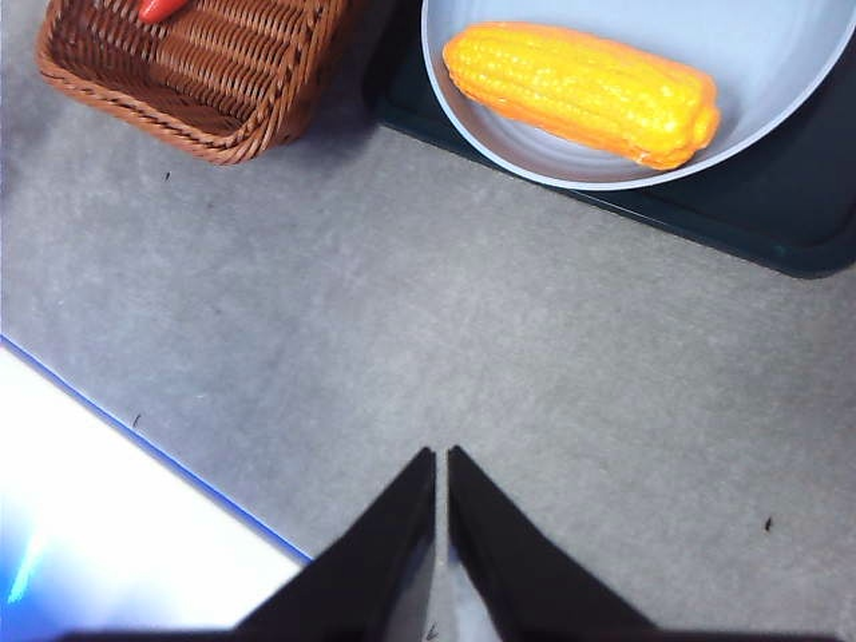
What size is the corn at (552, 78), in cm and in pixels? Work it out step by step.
Actual size ≈ 13.4 cm
Edge pixels: (447, 43), (714, 132)
Size in the image = √((714 − 447)² + (132 − 43)²) = 281 px
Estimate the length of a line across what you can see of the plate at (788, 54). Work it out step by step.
Actual size ≈ 16.5 cm
Edge pixels: (435, 95), (809, 95)
Size in the image = 809 − 435 = 374 px
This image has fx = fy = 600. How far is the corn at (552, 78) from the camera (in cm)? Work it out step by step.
Distance from the camera = focal length × actual size ÷ size in the image = 600 × 13.4 ÷ 281 = 28.6 cm
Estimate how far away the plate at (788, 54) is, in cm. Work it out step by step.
Distance from the camera = focal length × actual size ÷ size in the image = 600 × 16.5 ÷ 374 = 26.5 cm
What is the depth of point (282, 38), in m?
0.368
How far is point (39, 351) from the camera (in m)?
0.413
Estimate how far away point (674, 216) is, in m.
0.281
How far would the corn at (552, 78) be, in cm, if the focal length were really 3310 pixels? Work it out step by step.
Distance from the camera = focal length × actual size ÷ size in the image = 3310 × 13.4 ÷ 281 = 157.8 cm
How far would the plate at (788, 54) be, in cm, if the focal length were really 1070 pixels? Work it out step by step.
Distance from the camera = focal length × actual size ÷ size in the image = 1070 × 16.5 ÷ 374 = 47.2 cm
